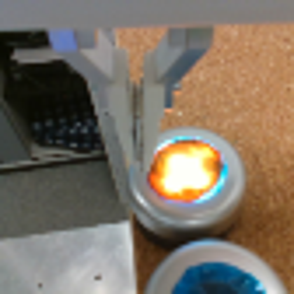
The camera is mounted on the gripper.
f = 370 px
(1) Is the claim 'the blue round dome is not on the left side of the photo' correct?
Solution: yes
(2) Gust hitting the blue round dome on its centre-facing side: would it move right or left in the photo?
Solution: right
